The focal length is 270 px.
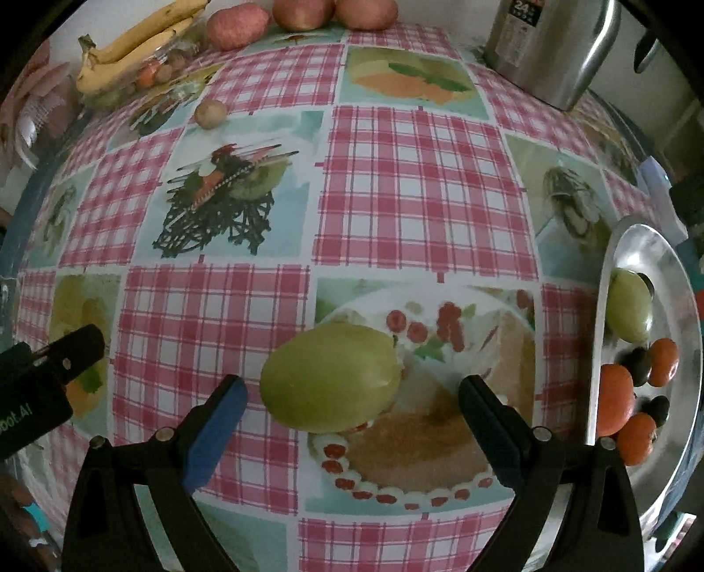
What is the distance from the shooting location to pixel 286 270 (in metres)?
0.127

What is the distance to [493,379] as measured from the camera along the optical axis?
0.377 feet

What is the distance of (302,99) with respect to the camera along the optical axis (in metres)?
0.157

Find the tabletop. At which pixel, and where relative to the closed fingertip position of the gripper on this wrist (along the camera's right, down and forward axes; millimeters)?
(422, 185), offset (39, -102, 8)

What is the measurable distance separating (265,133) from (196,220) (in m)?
0.074

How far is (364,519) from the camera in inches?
3.93

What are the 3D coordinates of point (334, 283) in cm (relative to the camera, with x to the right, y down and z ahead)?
(-0.8, -0.9, 12.6)

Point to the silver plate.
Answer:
(640,246)

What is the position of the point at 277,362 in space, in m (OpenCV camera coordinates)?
(-0.025, 0.021, 0.090)

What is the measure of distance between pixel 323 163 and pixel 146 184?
0.453ft

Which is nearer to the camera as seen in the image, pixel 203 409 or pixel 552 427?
pixel 203 409

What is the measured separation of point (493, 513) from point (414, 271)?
141mm

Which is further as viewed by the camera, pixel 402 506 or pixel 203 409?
pixel 402 506

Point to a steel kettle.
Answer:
(549, 48)

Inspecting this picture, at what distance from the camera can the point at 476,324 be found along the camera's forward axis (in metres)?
0.121

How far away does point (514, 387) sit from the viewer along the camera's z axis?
4.46 inches

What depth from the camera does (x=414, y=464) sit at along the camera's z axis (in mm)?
107

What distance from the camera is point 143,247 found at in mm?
134

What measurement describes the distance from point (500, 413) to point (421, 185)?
12.0cm

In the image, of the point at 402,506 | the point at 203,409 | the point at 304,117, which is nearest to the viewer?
the point at 203,409
